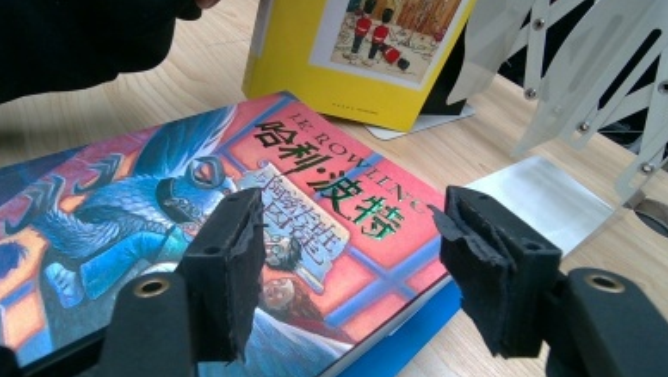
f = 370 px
[INFO] the spot at 438,317 z distance from camera: 17.5 cm
[INFO] the spot at 539,309 camera depth: 7.2 cm
[INFO] the yellow cover seen at 355,50 range from camera: 28.7 cm
[INFO] the spot at 145,236 vs the spot at 446,338 closest: the spot at 145,236
[INFO] closest between the spot at 16,310 and the spot at 18,9: the spot at 16,310
[INFO] lens-to-spot at 198,186 distance: 18.4 cm
